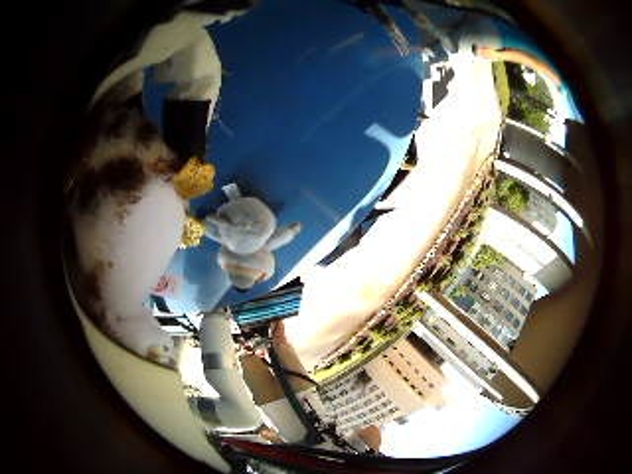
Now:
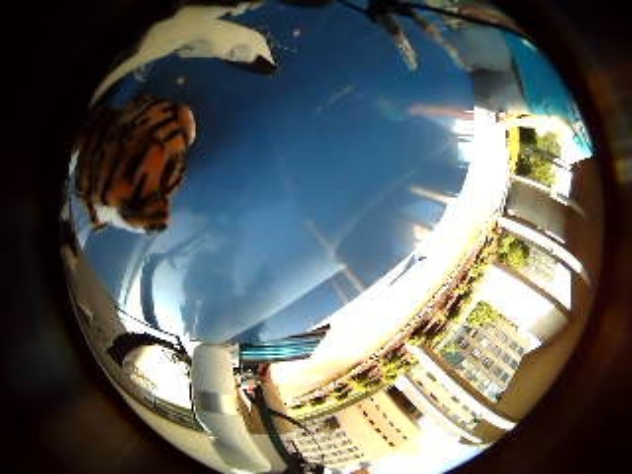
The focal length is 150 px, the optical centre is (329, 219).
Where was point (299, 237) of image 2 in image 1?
hidden
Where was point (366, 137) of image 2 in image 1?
[247, 126]
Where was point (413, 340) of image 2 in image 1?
[421, 287]
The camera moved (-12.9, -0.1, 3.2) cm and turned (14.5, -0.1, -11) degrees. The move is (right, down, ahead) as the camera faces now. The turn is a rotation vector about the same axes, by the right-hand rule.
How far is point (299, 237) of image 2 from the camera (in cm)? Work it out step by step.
Same point in image 1: hidden, so can't triangulate
Depth by eye ≈ 16.6 cm
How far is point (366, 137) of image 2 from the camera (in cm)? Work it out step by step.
Same point in image 1: (247, 126)
Lens distortion: too large to triangulate
Depth by eye ≈ 15.7 cm
